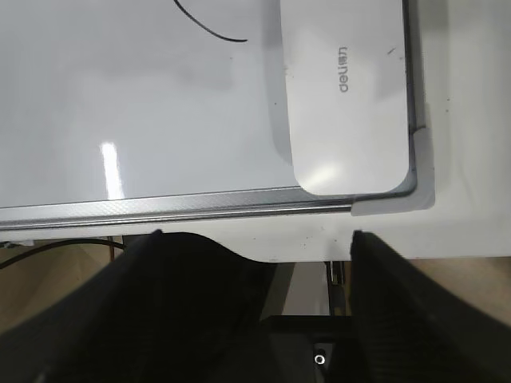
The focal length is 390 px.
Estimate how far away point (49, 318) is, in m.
0.07
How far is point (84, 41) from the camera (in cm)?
26.4
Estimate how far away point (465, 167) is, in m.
0.23
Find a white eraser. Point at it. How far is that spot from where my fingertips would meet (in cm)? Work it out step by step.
Where the fingertips would meet: pixel (253, 259), depth ≈ 12.1 cm
White eraser: pixel (347, 96), depth ≈ 20.2 cm
Forward = object depth − fingertip depth = 20.2 − 12.1 = 8.1 cm
Right of the fingertips ≈ 4.8 cm
Down from the fingertips ≈ -6.7 cm
Straight-line distance = √(forward² + right² + down²) = √(8.1² + 4.8² + (-6.7)²) = 11.6 cm
